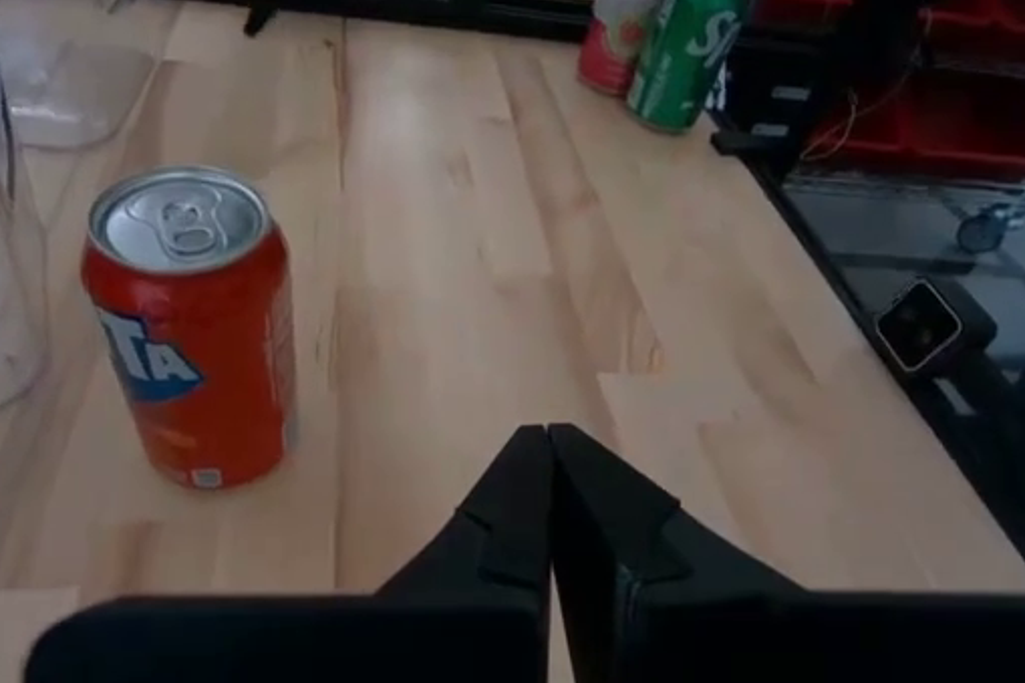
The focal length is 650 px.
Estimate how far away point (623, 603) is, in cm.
6.3
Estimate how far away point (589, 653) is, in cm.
7.8
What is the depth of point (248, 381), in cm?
23.6
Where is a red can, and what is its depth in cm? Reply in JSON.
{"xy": [192, 329], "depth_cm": 20.8}
